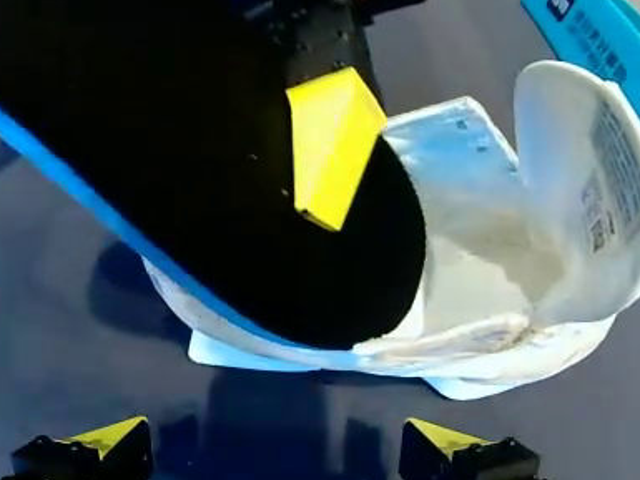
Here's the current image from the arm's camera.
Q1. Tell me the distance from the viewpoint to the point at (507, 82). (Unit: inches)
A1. 12.2 in

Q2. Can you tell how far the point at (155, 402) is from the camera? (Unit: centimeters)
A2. 16.7 cm

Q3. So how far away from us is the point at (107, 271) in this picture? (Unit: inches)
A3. 7.5 in

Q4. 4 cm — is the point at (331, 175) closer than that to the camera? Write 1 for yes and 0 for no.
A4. 0

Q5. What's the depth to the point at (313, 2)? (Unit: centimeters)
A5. 10.6 cm

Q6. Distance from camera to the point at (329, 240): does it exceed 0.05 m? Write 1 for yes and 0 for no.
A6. 1

